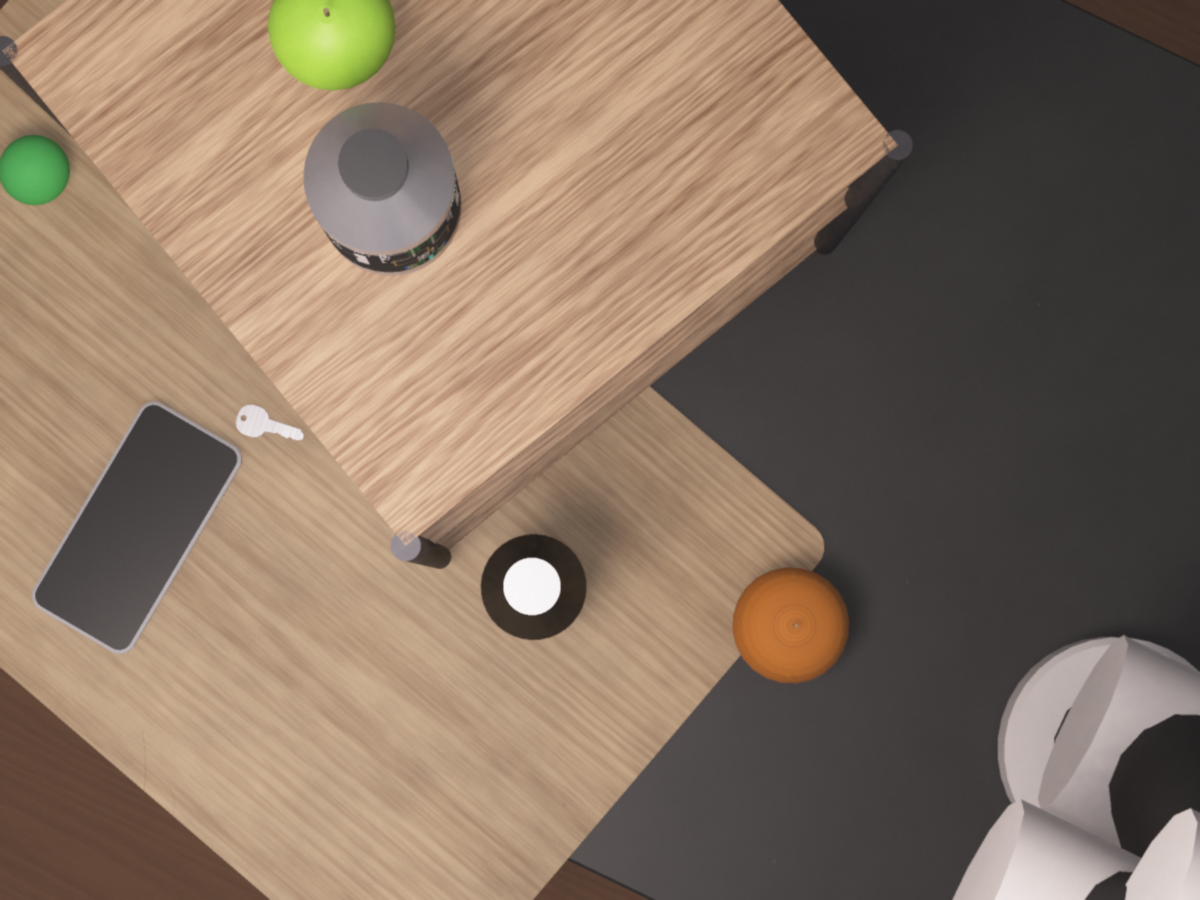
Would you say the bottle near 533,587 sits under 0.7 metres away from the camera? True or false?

false

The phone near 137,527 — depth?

1.77 metres

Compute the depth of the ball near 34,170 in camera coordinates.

1.75 metres

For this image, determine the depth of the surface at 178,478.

1.77 metres

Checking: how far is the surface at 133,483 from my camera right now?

1.77 metres

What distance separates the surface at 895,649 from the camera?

1.78 metres

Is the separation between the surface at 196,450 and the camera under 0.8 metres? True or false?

false

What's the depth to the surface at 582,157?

1.40 metres

